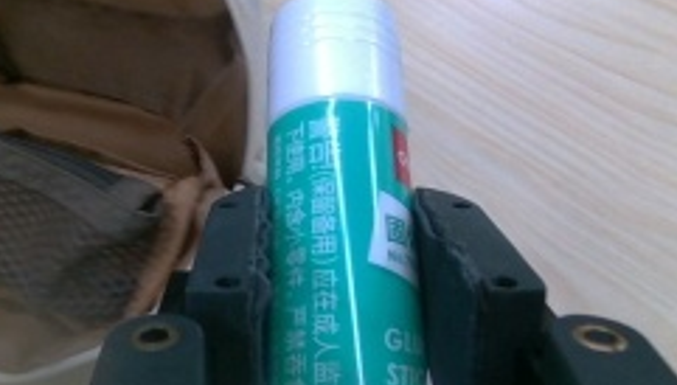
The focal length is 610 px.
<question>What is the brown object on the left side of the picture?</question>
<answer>An open fabric pouch or case</answer>
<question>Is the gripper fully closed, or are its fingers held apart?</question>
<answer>Its fingers are held apart, closed around an object between them.</answer>
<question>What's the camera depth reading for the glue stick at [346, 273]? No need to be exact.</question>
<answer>approximately 88 mm</answer>
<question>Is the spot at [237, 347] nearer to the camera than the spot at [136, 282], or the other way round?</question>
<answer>the spot at [237, 347]</answer>
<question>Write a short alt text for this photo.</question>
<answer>A robot gripper holds a green and white glue stick beside an open brown pouch on a light wood-grain surface.</answer>
